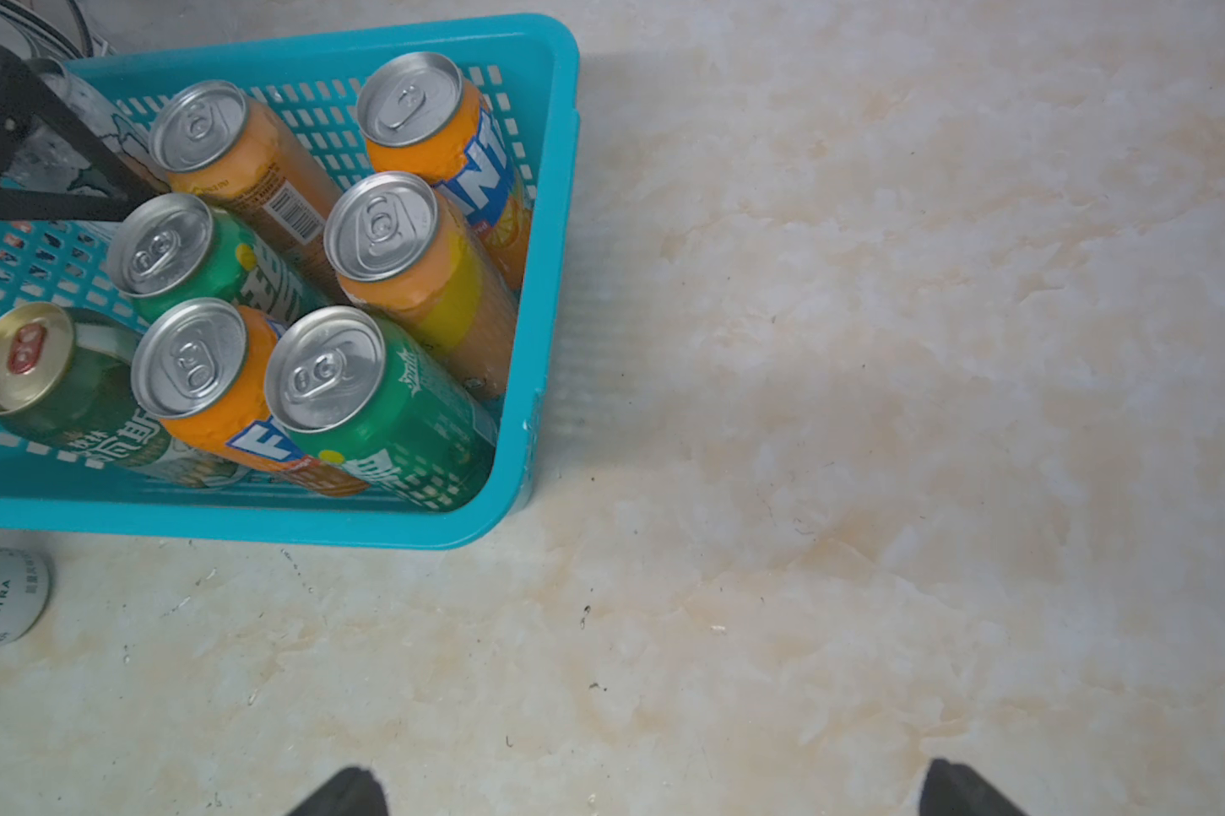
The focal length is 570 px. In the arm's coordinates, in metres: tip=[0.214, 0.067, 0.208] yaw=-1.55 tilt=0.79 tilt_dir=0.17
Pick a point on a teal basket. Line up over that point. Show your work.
Teal basket: at (303, 73)
Spot straight below the gripper: (716, 692)
Offset right in the image ≈ -0.229 m
Offset up in the image ≈ 0.313 m
Image right, in the arm's axes = (cos(yaw), sin(yaw)) = (cos(-1.55), sin(-1.55)) = (0.021, -1.000)
Image up, in the arm's axes = (-sin(yaw), cos(yaw)) = (1.000, 0.021)
Move = offset right · image right + offset up · image up = -0.229 · (0.021, -1.000) + 0.313 · (1.000, 0.021) = (0.308, 0.236) m
Goal = tip + move = (0.214, 0.067) + (0.308, 0.236) = (0.522, 0.303) m
Length of the move = √(0.308² + 0.236²) = 0.388 m
Lined up already (within 0.02 m)? 0.388 ≥ 0.02, so no
